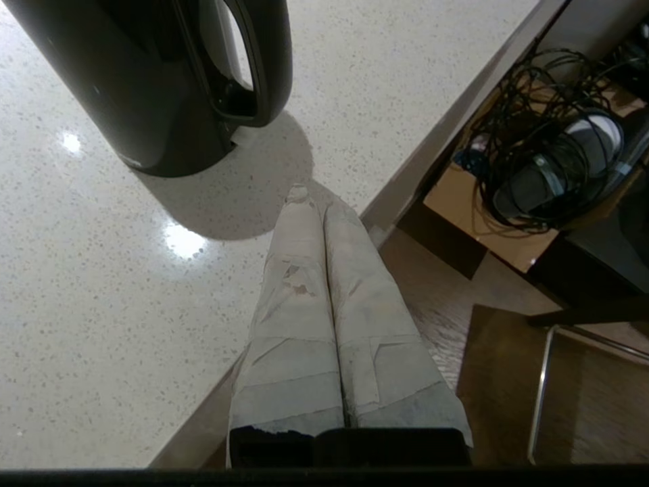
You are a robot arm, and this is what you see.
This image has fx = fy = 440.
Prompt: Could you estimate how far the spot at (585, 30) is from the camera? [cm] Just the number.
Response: 114.9

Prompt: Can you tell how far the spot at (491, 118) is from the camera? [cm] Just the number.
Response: 126.1

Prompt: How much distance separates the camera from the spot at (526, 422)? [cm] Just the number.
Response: 130.4

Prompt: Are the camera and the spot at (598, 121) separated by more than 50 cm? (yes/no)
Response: Yes

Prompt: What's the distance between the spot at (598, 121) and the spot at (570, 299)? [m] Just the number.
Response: 0.531

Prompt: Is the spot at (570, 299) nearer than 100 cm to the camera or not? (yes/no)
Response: No

